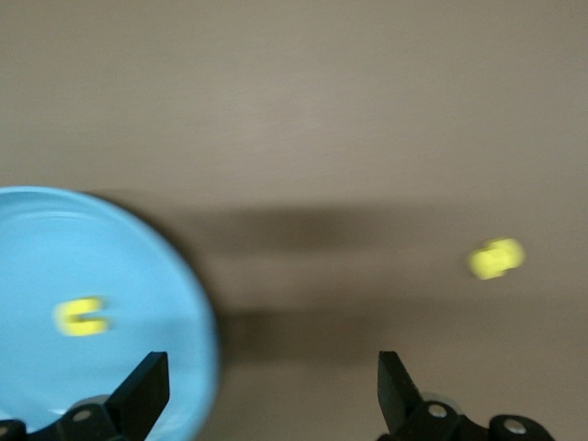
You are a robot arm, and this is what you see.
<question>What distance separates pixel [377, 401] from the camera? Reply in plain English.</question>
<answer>Its depth is about 246 millimetres.</answer>
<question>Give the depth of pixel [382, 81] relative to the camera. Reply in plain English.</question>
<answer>Maybe 213 millimetres.</answer>
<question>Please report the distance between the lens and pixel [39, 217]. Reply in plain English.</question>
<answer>Estimated at 214 millimetres.</answer>
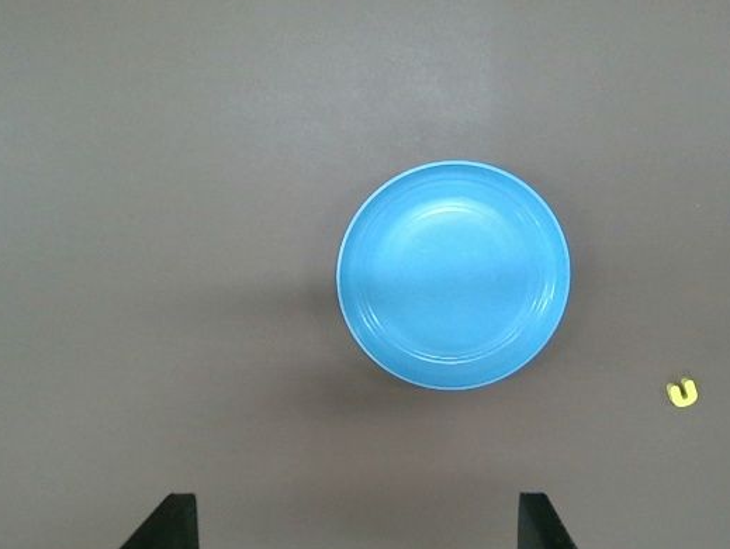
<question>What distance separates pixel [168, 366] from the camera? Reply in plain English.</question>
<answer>Its depth is about 503 millimetres.</answer>
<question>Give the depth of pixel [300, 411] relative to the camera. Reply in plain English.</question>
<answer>Maybe 505 millimetres.</answer>
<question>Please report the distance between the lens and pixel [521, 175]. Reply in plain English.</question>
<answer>Estimated at 464 millimetres.</answer>
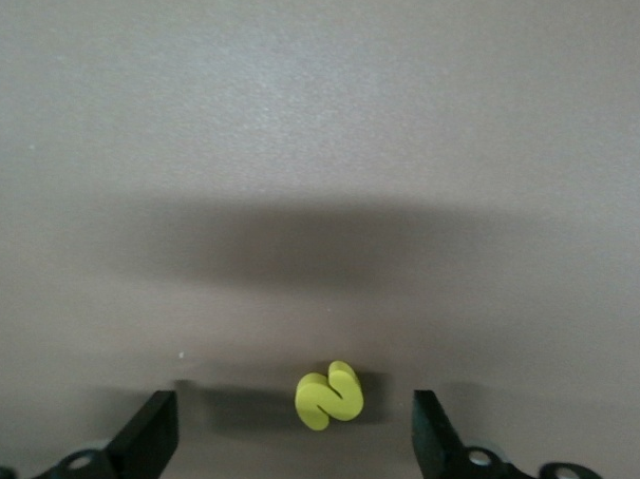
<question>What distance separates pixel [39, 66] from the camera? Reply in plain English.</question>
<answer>Its depth is about 134 millimetres.</answer>
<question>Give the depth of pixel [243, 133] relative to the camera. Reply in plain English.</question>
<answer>Maybe 138 millimetres.</answer>
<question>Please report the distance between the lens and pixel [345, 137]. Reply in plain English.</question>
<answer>Estimated at 139 millimetres.</answer>
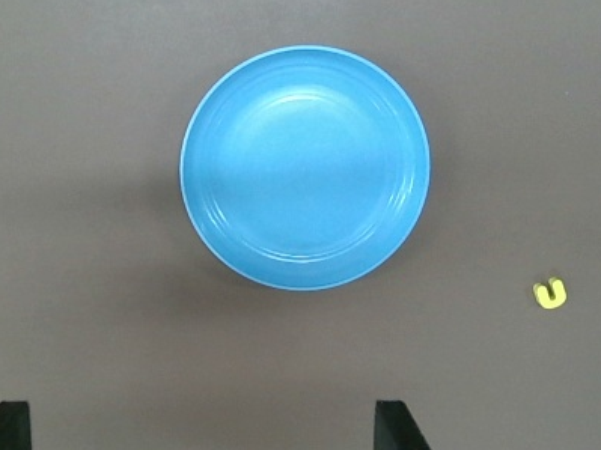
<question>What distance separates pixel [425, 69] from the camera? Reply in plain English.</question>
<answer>Its depth is about 475 millimetres.</answer>
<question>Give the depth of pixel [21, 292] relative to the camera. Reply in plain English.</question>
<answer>Maybe 483 millimetres.</answer>
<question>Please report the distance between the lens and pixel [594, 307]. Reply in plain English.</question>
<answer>Estimated at 546 millimetres.</answer>
